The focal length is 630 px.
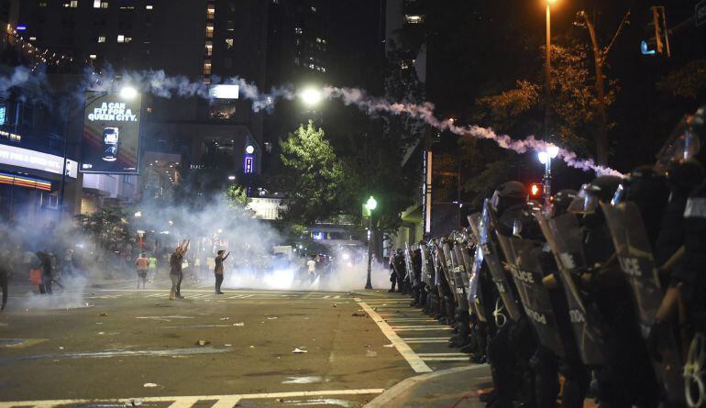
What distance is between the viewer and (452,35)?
24.8m

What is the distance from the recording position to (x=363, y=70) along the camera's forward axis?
40.1m

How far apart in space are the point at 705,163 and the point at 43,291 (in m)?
21.4

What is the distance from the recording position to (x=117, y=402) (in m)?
6.29

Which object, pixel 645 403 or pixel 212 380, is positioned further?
pixel 212 380

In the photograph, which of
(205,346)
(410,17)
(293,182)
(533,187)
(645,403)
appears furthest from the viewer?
(410,17)

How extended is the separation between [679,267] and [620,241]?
44 cm

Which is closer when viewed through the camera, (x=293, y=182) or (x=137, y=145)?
(x=137, y=145)

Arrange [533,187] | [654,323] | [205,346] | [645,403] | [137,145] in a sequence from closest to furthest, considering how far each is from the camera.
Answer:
[654,323], [645,403], [205,346], [533,187], [137,145]

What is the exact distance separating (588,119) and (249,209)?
169 ft

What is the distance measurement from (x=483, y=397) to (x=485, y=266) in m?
1.25

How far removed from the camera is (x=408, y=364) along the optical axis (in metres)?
8.84

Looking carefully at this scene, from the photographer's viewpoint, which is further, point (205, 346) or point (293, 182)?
point (293, 182)

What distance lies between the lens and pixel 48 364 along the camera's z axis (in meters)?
8.34

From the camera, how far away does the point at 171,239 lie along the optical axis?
184 feet

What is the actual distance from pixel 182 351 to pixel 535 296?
259 inches

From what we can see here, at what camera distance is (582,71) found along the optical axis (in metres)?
20.0

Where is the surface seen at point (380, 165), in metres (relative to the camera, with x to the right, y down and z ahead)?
(1.63, -2.32, 38.00)

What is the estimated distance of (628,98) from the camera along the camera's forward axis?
24172mm

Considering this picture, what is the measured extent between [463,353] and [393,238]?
59.5 metres

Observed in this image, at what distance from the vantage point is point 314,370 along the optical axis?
8.24 m

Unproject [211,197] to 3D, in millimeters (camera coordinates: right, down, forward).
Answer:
(-15239, -690, 67875)

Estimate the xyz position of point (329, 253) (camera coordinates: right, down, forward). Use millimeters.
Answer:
(-2816, 5964, 76000)
